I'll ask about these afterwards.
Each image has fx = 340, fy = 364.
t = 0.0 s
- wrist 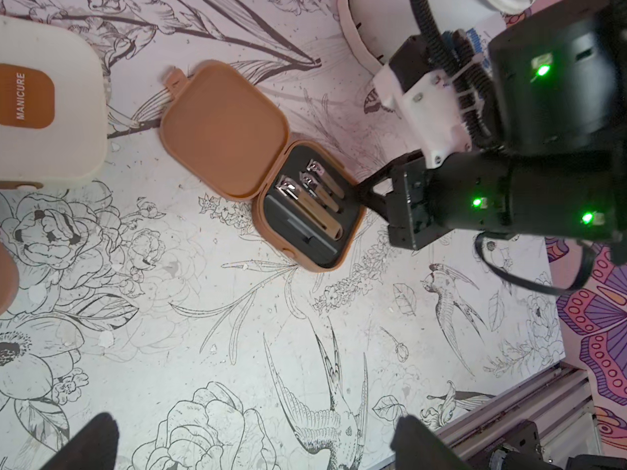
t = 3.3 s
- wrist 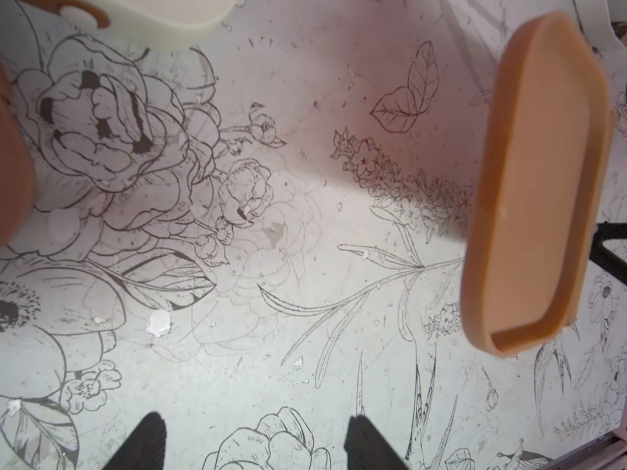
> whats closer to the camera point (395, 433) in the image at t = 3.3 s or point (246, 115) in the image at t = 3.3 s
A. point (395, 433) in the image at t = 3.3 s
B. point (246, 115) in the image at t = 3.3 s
B. point (246, 115) in the image at t = 3.3 s
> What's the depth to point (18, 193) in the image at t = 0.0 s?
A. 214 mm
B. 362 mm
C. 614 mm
A. 214 mm
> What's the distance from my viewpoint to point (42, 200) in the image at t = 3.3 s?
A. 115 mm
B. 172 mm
A. 115 mm
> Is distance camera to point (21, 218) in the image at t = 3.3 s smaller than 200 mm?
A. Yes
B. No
A. Yes
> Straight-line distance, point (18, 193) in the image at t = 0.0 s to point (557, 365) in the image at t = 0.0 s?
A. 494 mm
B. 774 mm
B. 774 mm
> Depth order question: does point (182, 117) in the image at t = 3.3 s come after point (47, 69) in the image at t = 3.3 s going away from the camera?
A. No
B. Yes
B. Yes
